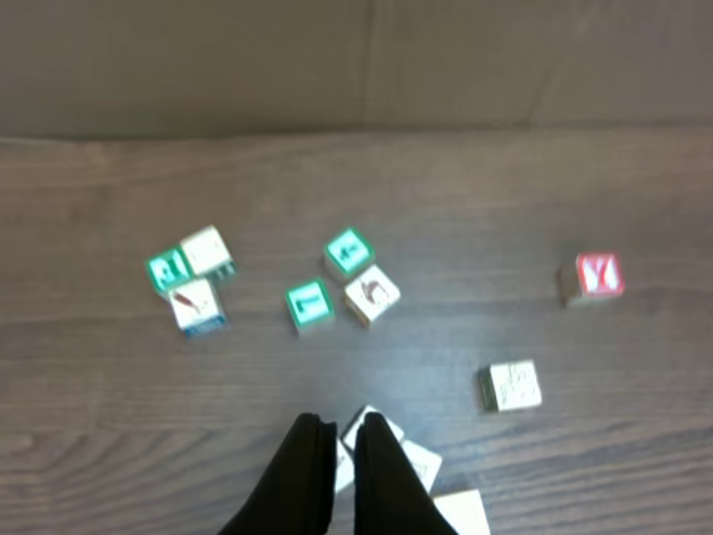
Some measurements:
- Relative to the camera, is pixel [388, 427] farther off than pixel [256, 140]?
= Nope
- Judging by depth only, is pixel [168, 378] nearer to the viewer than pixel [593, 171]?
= Yep
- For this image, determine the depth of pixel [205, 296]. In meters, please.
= 0.352
